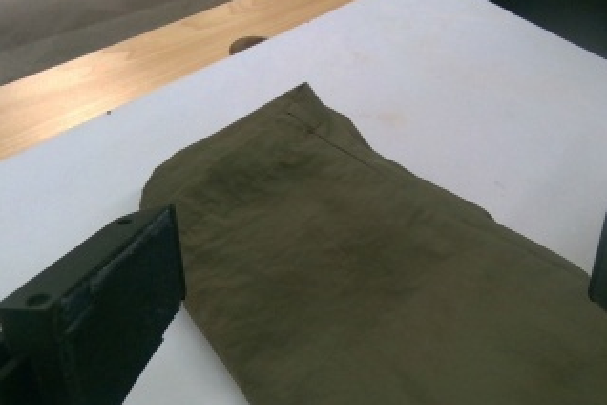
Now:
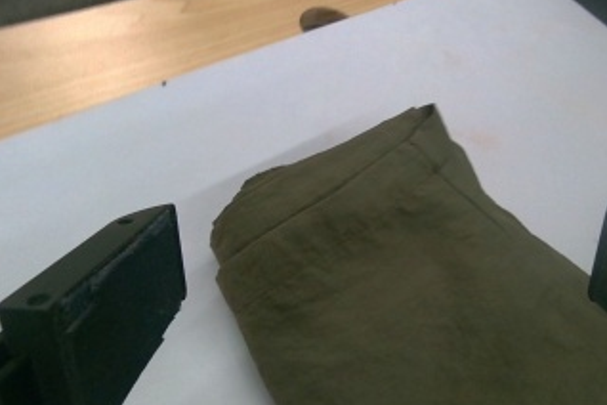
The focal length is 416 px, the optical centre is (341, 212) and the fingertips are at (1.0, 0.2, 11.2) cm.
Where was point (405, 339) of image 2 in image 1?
[296, 262]
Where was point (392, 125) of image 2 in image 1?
[274, 103]
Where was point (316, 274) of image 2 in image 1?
[215, 219]
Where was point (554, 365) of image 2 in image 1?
[430, 270]
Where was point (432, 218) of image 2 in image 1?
[310, 167]
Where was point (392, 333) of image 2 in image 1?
[283, 258]
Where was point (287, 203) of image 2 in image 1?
[188, 170]
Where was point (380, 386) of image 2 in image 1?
[278, 301]
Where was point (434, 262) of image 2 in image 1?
[315, 200]
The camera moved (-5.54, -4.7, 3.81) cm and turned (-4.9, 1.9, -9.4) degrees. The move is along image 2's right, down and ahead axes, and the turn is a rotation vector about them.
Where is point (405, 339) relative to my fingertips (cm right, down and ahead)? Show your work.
Same point in image 1: (296, 262)
Lens distortion: small
Corrected for the turn = (296, 262) rotated by (4.9, -1.9, 9.4) degrees = (278, 217)
Parallax in x = 278 - 405 = -127 px
Pixels from centre = 278 - 341 = -63 px
Depth = (focal length × move right - pixels from centre × move ahead) / parallax = (416 × (-5.54) - (-63) × 3.81) / (-127) = (-2304.64 - (-240.03)) / (-127) = -2064.61 / (-127) = 16.3 cm
Right of the camera = (x - centre x) × depth / focal length = (405 - 341) × 16.3 / 416 = 2.5 cm
Down from the camera = (y - centre y) × depth / focal length = (339 - 212) × 16.3 / 416 = 5.0 cm
From the fingertips = (right, down, depth) - fingertips = (2.5, 5.0, 16.3) - (1.0, 0.2, 11.2) = (1.5, 4.8, 5.1) cm
Between the fingers? no
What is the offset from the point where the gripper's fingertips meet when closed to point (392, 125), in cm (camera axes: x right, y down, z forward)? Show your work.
Same point in image 1: (274, 103)
Lens distortion: small
Corrected for the turn = (274, 103) rotated by (4.9, -1.9, 9.4) degrees = (280, 52)
Parallax in x = 280 - 392 = -112 px
Pixels from centre = 280 - 341 = -61 px
Depth = (focal length × move right - pixels from centre × move ahead) / parallax = (416 × (-5.54) - (-61) × 3.81) / (-112) = (-2304.64 - (-232.41)) / (-112) = -2072.23 / (-112) = 18.5 cm
Right of the camera = (x - centre x) × depth / focal length = (392 - 341) × 18.5 / 416 = 2.3 cm
Down from the camera = (y - centre y) × depth / focal length = (125 - 212) × 18.5 / 416 = -3.9 cm
From the fingertips = (right, down, depth) - fingertips = (2.3, -3.9, 18.5) - (1.0, 0.2, 11.2) = (1.3, -4.1, 7.3) cm
Between the fingers? no
